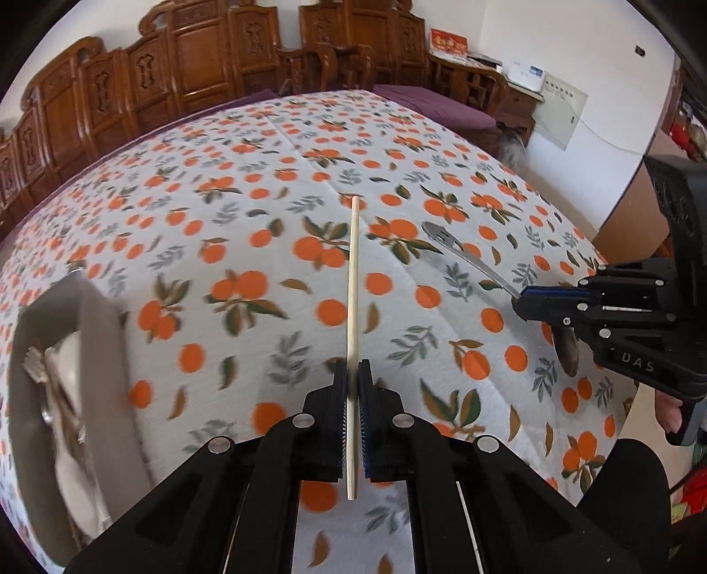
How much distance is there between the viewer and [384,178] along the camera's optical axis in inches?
11.10

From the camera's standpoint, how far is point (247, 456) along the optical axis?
2.50 inches

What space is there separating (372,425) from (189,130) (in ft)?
1.94

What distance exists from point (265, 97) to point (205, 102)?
0.28m

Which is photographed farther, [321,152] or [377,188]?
[321,152]

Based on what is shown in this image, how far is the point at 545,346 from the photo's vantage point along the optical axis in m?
0.18

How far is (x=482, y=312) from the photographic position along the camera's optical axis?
0.19 metres

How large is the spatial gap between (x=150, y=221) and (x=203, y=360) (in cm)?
19.4

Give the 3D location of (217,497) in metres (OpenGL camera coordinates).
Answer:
(-0.031, -0.045, -0.044)

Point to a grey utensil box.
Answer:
(95, 353)

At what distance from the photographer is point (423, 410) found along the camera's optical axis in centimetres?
14.8

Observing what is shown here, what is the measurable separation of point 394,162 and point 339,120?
0.574 feet

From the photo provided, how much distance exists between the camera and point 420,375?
0.16 metres

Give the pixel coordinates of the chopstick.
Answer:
(352, 282)

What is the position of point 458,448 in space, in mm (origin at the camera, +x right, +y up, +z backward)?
(31, -44, -68)

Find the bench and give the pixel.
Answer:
(199,55)

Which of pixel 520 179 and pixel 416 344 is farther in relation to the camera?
pixel 520 179

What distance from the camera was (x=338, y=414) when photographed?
81mm

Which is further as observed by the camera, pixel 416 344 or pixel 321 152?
pixel 321 152

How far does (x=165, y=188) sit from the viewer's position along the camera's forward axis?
10.48 inches
